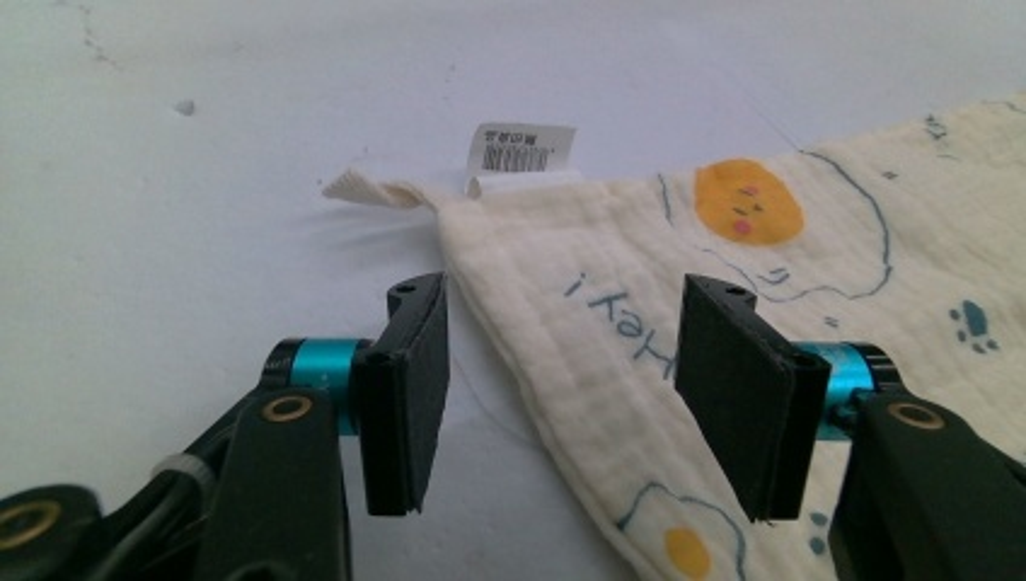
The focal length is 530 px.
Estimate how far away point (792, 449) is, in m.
0.070
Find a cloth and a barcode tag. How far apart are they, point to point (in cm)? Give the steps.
Cloth: at (865, 226), depth ≈ 17.2 cm
Barcode tag: at (514, 148), depth ≈ 15.7 cm
Difference across the image ≈ 11.8 cm
Depth difference = 17.2 - 15.7 = 1.5 cm
Distance = √(difference across the image² + depth difference²) = √(11.8² + 1.5²) = 11.9 cm
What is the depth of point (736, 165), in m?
0.176
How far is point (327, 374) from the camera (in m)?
0.075
